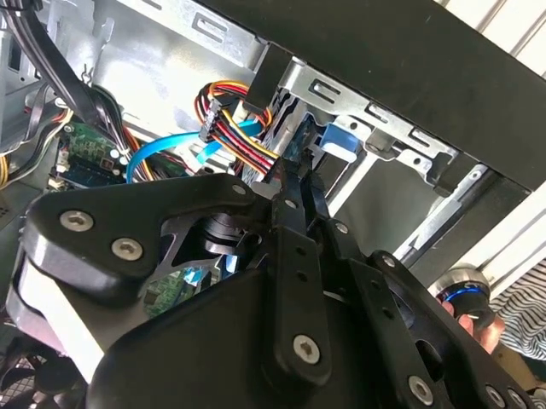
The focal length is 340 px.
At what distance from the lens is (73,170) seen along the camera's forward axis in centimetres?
29.6

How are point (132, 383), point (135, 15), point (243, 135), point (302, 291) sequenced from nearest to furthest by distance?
point (132, 383) < point (302, 291) < point (243, 135) < point (135, 15)

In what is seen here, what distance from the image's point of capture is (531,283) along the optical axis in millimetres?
643

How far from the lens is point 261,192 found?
0.126 m

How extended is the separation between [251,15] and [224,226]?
0.225ft

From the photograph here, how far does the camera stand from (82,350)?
2.46 inches

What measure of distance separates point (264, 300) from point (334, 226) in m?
0.055

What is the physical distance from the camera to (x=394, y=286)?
10.9cm

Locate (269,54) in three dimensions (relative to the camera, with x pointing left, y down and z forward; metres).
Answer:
(0.001, -0.053, 0.120)

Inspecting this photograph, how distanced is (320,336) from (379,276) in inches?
1.50

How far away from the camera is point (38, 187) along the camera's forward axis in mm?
334

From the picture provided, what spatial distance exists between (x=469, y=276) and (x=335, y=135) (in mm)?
352

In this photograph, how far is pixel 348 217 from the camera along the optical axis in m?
0.285

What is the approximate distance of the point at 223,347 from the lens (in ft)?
0.209

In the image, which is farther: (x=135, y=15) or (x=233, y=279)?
(x=135, y=15)

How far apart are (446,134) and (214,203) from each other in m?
0.095

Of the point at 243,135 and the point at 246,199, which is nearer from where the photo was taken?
the point at 246,199

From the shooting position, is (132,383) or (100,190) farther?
(100,190)

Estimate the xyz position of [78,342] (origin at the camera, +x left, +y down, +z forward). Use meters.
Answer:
(0.037, 0.026, 0.063)

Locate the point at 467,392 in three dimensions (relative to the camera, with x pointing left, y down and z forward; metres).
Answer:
(-0.047, 0.045, 0.079)

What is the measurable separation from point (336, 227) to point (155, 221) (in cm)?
6.8

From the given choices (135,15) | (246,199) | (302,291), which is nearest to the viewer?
(302,291)

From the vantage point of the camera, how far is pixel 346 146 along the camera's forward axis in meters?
0.148
